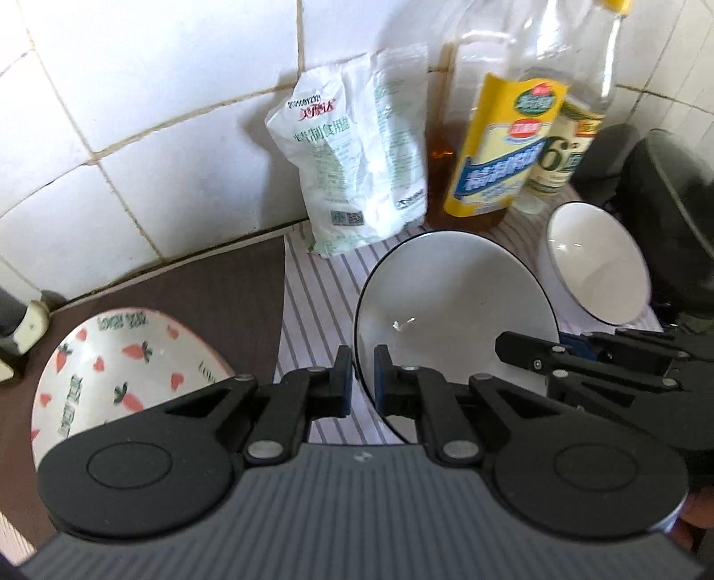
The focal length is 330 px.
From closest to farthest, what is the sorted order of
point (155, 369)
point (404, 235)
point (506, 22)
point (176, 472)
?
point (176, 472) → point (506, 22) → point (155, 369) → point (404, 235)

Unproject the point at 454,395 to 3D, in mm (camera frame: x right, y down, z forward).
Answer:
(26, 32, 87)

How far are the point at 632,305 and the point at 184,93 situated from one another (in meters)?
0.373

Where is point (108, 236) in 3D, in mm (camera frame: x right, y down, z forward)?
(-223, -39, 225)

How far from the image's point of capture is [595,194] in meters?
0.370

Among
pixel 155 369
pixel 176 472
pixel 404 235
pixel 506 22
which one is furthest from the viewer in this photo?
pixel 404 235

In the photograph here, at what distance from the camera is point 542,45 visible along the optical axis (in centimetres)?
15.0

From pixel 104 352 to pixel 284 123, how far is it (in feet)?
0.704

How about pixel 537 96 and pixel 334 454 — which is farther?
pixel 537 96

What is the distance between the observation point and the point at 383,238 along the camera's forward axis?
261mm

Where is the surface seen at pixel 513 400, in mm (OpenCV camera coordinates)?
(41, 32, 78)

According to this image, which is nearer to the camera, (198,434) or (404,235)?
(198,434)

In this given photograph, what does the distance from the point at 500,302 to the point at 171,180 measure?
0.246 metres

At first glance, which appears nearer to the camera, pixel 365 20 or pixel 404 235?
pixel 365 20

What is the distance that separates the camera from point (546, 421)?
6.4 cm

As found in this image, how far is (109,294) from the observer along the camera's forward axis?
0.249 m

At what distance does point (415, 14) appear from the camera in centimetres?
16.2

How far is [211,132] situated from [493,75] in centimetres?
18.7

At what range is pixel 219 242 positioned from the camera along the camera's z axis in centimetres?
28.1

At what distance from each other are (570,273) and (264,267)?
11.12 inches

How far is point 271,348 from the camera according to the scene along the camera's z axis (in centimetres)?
23.7

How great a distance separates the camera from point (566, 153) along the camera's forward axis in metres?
0.228

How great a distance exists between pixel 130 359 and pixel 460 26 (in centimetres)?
32.7
